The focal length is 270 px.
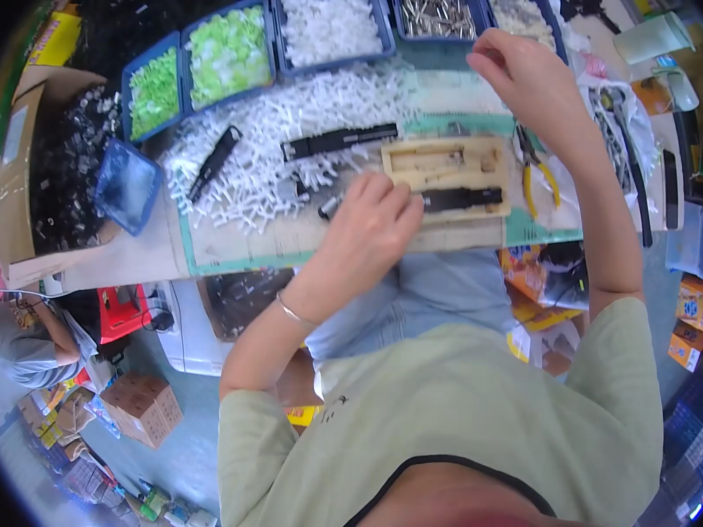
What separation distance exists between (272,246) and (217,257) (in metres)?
0.084

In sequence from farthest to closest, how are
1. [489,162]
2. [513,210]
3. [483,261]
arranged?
[483,261]
[513,210]
[489,162]

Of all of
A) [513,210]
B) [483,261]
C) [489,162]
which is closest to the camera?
[489,162]

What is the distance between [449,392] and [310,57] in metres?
0.357

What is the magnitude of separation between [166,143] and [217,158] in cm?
12.1

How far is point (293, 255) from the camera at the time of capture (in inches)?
12.60

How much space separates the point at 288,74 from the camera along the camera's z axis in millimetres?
232

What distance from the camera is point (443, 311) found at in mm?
382

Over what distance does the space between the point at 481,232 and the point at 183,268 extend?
15.78 inches

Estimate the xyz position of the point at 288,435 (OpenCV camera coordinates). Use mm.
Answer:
(-75, 196, 259)

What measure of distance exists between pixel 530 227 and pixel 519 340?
531 mm

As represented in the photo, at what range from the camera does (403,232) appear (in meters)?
0.214

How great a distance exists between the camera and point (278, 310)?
0.838ft

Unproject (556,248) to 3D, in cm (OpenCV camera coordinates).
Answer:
(45.6, -3.4, 47.4)

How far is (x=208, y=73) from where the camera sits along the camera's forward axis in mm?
227

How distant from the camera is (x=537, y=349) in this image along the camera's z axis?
2.066 ft

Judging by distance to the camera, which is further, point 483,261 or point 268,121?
point 483,261

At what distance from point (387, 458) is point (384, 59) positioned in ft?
1.308

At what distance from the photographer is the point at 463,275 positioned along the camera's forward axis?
348mm

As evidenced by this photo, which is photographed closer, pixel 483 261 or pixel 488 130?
pixel 488 130

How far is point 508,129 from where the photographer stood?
10.10 inches

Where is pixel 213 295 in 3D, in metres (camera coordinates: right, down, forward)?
(-0.394, 0.091, 0.692)
